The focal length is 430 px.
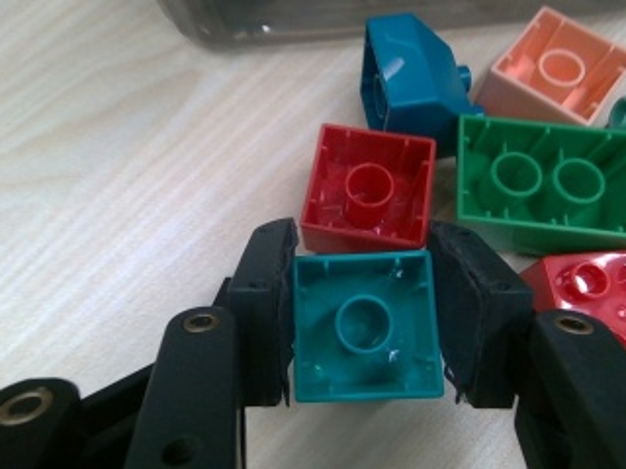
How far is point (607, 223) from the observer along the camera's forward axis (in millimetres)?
112

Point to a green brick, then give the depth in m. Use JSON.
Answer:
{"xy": [552, 184], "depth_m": 0.111}

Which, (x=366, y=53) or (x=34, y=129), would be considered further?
(x=34, y=129)

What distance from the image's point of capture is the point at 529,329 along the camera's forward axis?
0.07 metres

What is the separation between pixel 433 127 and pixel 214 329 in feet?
0.27

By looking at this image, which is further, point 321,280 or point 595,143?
point 595,143

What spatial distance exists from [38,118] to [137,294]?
0.259 ft

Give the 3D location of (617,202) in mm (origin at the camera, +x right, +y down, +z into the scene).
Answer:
(83, -9, 112)

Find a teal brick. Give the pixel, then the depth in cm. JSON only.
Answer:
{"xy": [360, 339], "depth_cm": 9.1}

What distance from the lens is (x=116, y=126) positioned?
0.15 meters

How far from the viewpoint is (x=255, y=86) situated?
0.15 m

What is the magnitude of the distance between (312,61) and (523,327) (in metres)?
0.12

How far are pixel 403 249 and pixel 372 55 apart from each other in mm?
67

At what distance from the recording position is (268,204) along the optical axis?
13.7cm

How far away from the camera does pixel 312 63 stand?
156 millimetres

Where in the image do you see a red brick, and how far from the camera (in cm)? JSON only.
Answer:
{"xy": [366, 186], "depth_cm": 9.8}

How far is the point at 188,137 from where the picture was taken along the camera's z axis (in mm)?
148

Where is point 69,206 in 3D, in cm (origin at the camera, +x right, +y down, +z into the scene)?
(-8.0, -0.9, 14.1)

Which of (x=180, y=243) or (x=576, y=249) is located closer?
(x=576, y=249)

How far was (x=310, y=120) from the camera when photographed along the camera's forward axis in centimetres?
14.8
